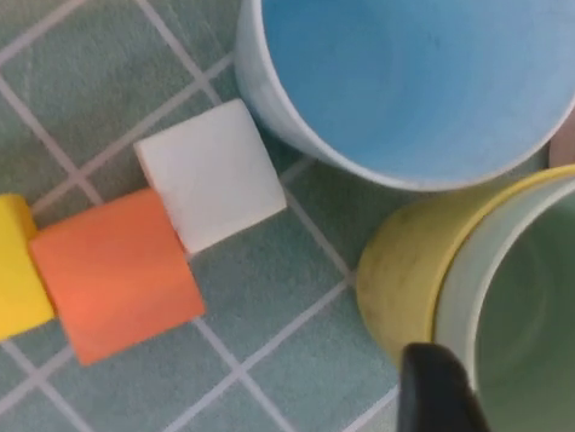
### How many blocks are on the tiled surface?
There are three blocks.

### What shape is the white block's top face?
Square

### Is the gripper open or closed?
Can't tell from this view

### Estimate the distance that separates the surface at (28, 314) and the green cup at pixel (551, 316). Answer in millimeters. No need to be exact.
They're about 155mm apart.

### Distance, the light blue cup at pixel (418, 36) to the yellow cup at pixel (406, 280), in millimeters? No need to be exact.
Straight line: 78mm.

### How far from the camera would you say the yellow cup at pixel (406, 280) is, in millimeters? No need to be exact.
That's 186mm.

